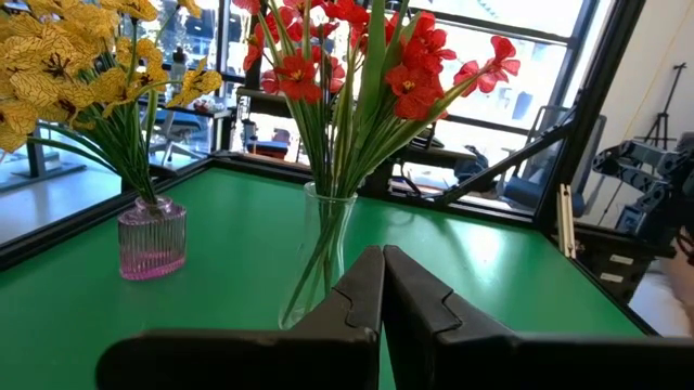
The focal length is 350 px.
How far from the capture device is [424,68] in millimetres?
234

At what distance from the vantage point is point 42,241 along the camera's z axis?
384 mm

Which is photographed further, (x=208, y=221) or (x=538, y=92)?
(x=538, y=92)

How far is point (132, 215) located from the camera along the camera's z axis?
1.133 feet

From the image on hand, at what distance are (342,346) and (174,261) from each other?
40.1 cm

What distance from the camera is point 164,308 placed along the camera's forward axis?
13.29 inches

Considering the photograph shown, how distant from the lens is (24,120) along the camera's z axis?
230 mm

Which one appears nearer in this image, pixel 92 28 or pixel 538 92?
pixel 92 28

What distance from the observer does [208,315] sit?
13.33 inches

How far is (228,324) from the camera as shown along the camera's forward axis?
0.332 meters

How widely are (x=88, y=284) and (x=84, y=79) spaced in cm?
21.2

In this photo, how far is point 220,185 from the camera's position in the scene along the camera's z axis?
672mm

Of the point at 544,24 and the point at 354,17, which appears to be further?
the point at 544,24

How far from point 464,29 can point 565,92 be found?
1.134 meters

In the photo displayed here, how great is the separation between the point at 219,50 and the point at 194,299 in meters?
3.524

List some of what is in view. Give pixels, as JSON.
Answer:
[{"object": "small purple ribbed glass vase", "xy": [152, 238]}]

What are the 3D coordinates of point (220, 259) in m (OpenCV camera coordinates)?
(-0.160, 0.076, 0.434)

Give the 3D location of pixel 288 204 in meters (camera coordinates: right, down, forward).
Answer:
(-0.112, 0.010, 0.644)
